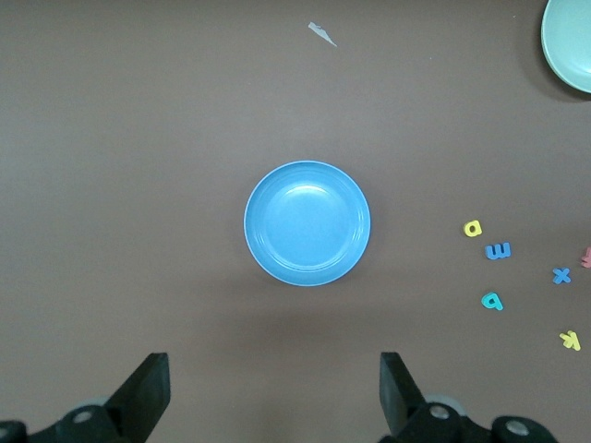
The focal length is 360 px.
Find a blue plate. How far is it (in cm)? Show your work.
Position in the image: (307, 214)
Edges: (244, 223), (369, 223)
Apparent size = 369 - 244 = 125 px
Real size ≈ 19.6 cm
Depth = focal length · real size / apparent size = 360 · 19.6 / 125 = 56.4 cm
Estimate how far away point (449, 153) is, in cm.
56.7
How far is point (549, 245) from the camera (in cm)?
57.6
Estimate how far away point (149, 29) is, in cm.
56.2
